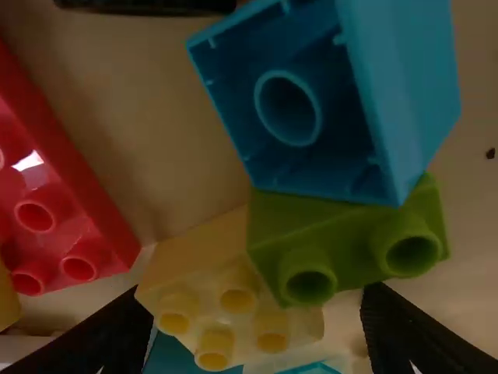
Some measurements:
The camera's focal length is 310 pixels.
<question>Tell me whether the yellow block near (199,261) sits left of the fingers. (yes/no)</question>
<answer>Yes</answer>
